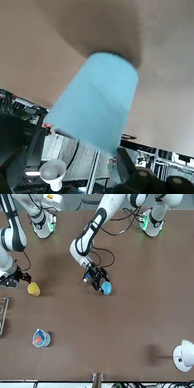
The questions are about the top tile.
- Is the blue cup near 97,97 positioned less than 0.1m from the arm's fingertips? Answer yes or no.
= yes
